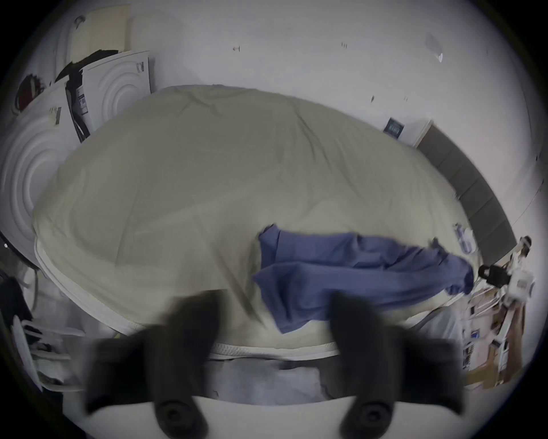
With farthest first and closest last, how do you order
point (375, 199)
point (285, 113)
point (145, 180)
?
point (285, 113) → point (375, 199) → point (145, 180)

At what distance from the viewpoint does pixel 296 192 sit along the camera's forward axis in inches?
12.28

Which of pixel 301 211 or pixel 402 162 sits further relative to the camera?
pixel 402 162

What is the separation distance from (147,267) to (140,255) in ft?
0.07

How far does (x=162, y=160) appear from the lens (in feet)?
0.93

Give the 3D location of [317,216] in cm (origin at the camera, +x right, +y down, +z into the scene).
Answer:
(7.8, -0.7, 28.9)

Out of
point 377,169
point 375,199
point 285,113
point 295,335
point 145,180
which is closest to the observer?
point 295,335

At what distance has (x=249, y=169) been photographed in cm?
31.9

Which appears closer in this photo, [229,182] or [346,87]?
[229,182]

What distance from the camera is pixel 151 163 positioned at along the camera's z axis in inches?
10.73

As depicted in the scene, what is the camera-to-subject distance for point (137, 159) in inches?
10.66

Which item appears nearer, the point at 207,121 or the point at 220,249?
the point at 220,249

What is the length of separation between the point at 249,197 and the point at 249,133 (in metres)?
0.24

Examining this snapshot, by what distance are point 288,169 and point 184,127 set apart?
13.06 inches

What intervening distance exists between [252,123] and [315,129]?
0.807ft

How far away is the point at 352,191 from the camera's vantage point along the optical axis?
1.194ft

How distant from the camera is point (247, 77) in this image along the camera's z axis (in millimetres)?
783

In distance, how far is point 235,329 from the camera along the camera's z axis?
164mm

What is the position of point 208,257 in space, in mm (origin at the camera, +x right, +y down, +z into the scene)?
(-88, 50, 204)

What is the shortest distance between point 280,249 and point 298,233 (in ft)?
0.18

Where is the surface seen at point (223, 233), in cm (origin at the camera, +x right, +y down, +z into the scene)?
(-7.5, 2.0, 22.9)

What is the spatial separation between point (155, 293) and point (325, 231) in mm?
278

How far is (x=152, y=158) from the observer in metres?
0.28
